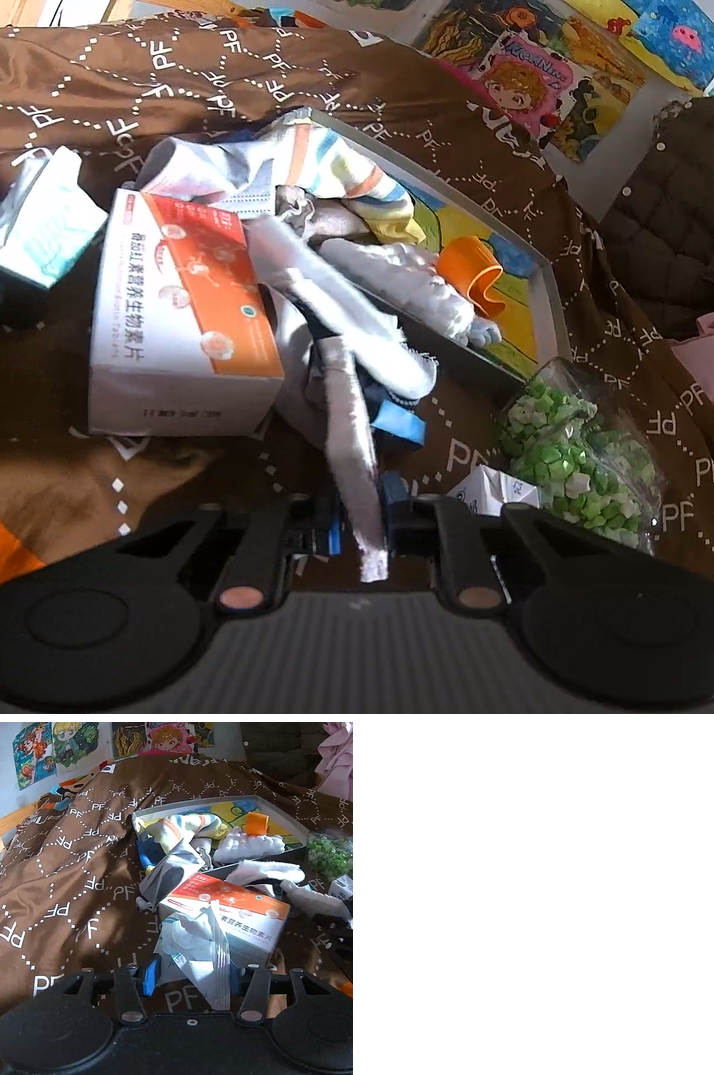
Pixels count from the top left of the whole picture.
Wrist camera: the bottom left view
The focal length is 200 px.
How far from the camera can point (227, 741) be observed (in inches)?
33.99

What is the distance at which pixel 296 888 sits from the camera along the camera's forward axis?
208 millimetres

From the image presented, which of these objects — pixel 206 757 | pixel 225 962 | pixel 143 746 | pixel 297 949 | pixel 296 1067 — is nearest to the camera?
pixel 296 1067

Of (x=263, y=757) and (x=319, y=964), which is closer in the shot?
(x=319, y=964)

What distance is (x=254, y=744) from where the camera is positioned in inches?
24.87

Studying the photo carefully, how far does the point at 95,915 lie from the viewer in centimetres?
23.0

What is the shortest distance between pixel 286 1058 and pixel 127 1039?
4.6 centimetres

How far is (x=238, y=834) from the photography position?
0.369 meters

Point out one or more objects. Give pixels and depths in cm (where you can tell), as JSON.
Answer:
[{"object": "wooden rail", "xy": [0, 830]}, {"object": "white plastic tissue pack", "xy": [190, 947], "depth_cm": 13.3}, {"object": "brown patterned quilt", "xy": [68, 857], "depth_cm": 30.1}]

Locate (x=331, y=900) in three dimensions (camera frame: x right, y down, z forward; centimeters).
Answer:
(16.2, 0.0, 16.9)

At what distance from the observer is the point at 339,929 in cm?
14.6

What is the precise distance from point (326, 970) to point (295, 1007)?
0.600 ft

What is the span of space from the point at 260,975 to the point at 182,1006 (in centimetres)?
10.0

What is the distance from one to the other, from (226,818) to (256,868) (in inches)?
11.72

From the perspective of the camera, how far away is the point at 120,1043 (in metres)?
0.046

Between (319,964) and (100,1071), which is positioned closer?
(100,1071)

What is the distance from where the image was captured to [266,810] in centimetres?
48.1

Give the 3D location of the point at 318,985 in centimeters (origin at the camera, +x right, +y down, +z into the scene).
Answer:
(6.4, 3.9, 6.9)
